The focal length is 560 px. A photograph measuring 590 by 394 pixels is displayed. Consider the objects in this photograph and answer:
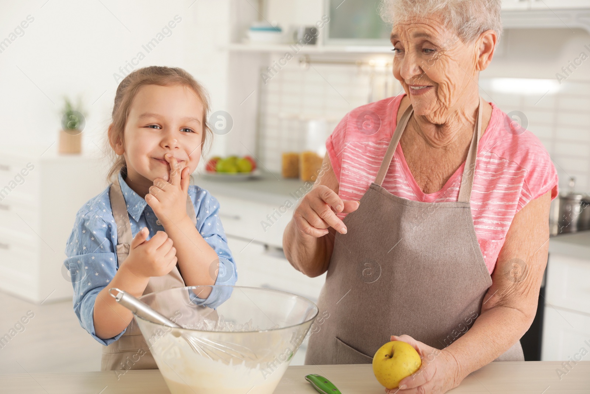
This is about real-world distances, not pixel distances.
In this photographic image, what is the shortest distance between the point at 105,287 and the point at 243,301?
0.22m

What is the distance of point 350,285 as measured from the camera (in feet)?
3.80

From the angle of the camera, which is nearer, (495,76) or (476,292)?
(476,292)

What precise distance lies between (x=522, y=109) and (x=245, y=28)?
163 cm

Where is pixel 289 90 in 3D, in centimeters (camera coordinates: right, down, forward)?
(-3, -61, 324)

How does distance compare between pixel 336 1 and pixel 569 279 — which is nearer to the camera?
pixel 569 279

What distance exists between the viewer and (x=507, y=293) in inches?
41.1

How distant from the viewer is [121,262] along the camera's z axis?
3.26 feet

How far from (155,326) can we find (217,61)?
2.65m

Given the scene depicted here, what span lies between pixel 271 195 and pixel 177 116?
5.04 ft

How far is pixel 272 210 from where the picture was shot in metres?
2.54

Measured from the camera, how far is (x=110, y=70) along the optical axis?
381 centimetres

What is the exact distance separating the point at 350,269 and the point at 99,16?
3.21 meters

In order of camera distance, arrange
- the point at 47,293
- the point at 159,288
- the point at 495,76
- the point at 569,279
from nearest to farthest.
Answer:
the point at 159,288, the point at 569,279, the point at 495,76, the point at 47,293

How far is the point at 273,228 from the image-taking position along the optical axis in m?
2.60

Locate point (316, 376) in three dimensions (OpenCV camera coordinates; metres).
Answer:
(0.03, 0.29, 0.89)

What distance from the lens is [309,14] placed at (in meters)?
2.99

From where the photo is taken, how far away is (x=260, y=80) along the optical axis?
335cm

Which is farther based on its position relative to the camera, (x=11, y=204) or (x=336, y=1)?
(x=11, y=204)

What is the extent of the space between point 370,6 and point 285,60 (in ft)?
2.40

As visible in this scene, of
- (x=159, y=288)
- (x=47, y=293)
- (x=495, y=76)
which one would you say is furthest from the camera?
(x=47, y=293)

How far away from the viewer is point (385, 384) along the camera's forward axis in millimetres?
876

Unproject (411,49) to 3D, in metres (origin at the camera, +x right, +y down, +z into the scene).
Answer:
(0.22, -0.28, 1.08)
